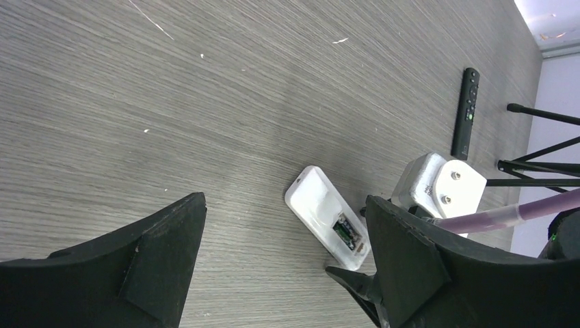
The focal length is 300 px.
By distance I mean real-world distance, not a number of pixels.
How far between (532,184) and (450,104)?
192 mm

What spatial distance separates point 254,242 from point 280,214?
3.5 centimetres

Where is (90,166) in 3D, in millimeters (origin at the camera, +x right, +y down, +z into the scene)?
(-131, 1, 192)

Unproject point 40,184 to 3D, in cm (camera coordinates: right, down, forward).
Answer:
(-15.2, 1.2, 17.7)

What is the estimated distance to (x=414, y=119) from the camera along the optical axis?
0.41m

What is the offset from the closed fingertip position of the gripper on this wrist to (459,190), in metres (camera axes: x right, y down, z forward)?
(0.110, -0.002, 0.036)

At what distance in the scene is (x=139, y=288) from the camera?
0.276ft

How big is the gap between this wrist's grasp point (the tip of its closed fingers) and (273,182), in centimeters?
13.1

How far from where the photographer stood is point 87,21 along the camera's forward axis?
0.19 metres

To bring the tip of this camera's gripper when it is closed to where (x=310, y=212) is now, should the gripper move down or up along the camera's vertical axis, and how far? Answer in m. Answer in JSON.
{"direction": "down", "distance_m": 0.028}

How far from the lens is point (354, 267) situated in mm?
332

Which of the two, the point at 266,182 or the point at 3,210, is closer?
the point at 3,210

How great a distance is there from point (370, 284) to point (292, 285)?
0.09 meters

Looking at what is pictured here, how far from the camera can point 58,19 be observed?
0.582 feet

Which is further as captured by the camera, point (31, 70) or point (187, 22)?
point (187, 22)

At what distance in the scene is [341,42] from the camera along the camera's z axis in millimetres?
321

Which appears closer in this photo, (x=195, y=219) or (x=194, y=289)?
(x=195, y=219)

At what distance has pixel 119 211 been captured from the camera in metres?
0.20

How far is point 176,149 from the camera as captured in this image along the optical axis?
0.22m

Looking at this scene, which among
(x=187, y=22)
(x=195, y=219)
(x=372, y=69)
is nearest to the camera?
(x=195, y=219)

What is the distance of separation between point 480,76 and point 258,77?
475 mm

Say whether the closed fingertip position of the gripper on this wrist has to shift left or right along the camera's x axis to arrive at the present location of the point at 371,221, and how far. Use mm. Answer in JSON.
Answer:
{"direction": "right", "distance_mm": 42}

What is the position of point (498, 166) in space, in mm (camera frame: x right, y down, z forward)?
(428, 4, 601)

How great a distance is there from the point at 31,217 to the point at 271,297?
202 mm

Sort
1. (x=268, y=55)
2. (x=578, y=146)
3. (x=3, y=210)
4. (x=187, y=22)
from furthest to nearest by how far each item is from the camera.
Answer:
(x=578, y=146), (x=268, y=55), (x=187, y=22), (x=3, y=210)

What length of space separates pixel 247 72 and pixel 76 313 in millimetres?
224

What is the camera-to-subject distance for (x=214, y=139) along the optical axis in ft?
0.79
